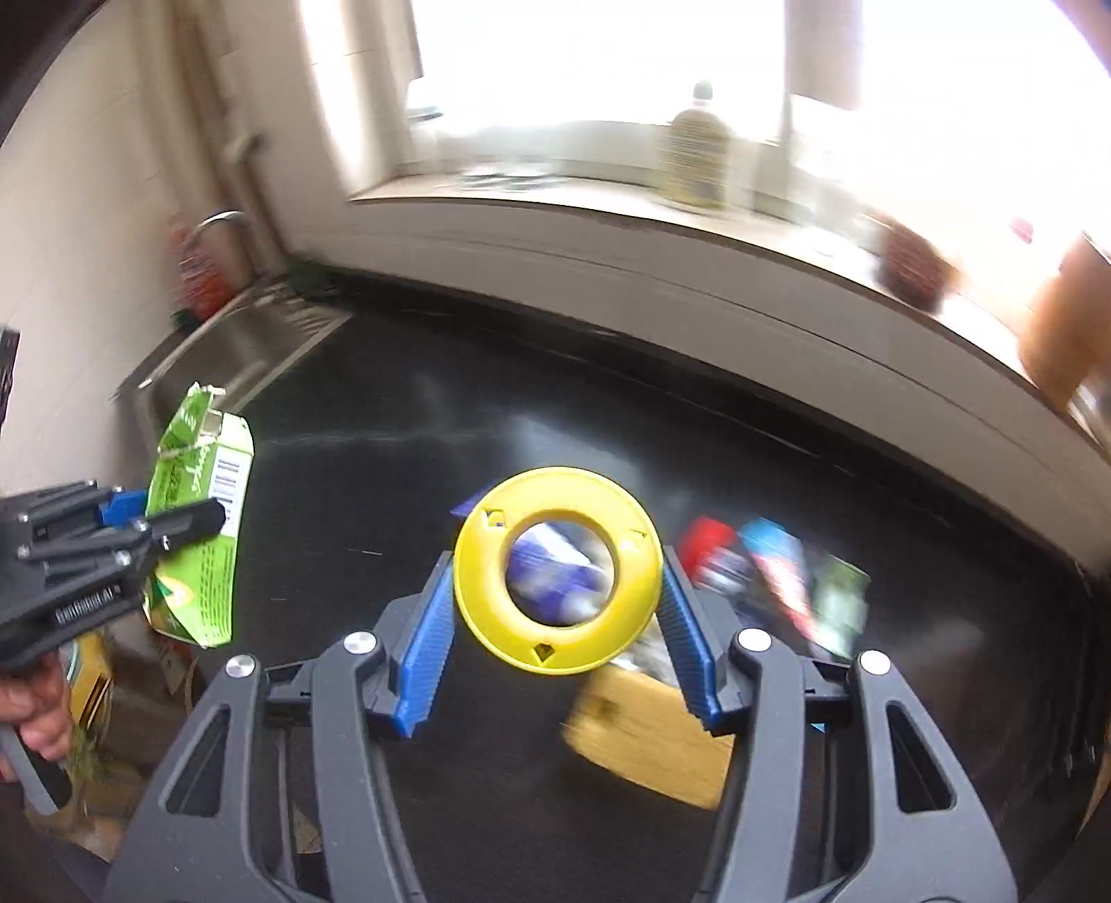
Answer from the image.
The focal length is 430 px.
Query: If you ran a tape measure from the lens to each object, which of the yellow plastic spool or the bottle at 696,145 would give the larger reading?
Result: The bottle.
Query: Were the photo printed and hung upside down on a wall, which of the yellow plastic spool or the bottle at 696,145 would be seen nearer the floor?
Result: The bottle.
